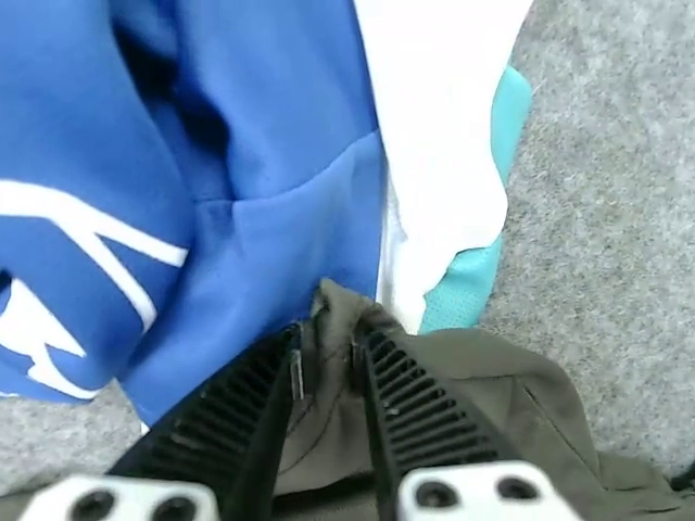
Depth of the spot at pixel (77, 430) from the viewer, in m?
0.160 m

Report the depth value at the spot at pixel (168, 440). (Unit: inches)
3.4 in

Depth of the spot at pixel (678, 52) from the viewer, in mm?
152 mm

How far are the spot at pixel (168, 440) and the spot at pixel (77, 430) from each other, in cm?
9.5 cm

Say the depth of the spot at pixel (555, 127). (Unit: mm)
155 mm

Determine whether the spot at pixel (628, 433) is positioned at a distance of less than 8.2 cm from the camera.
nope

